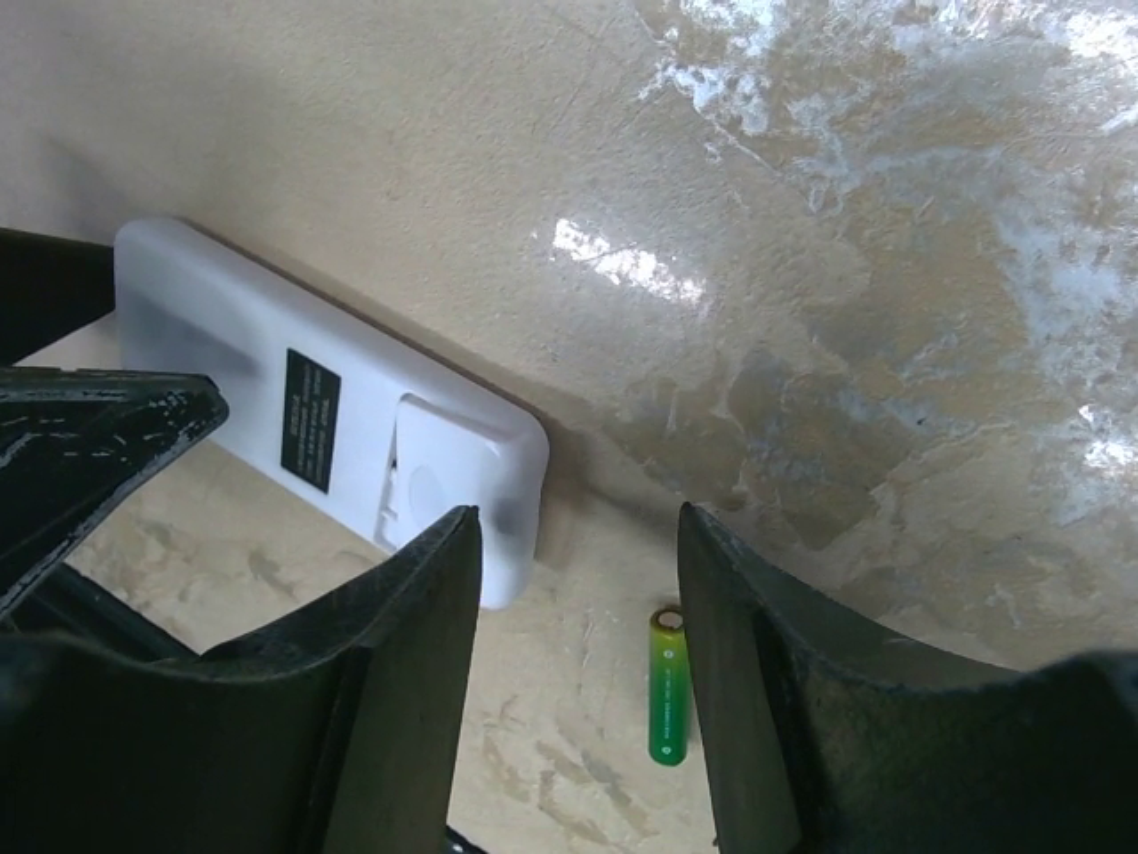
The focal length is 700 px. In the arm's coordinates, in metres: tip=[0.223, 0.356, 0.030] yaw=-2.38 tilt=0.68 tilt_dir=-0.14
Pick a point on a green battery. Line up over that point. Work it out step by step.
Green battery: pixel (669, 680)
Spot straight below the gripper: (613, 488)
Error right in the image ≈ 0.019 m
Error up in the image ≈ -0.044 m
Image right, in the arm's axes = (cos(yaw), sin(yaw)) = (cos(-2.38), sin(-2.38)) = (-0.724, -0.690)
Image up, in the arm's axes = (-sin(yaw), cos(yaw)) = (0.690, -0.724)
Move = error right × image right + error up × image up = 0.019 × (-0.724, -0.690) + (-0.044) × (0.690, -0.724) = (-0.044, 0.019) m
Target = tip + move = (0.223, 0.356) + (-0.044, 0.019) = (0.179, 0.375) m
Length of the move = √((-0.044)² + 0.019²) = 0.048 m
Lined up before moving (within 0.02 m)? 0.048 ≥ 0.02, so no
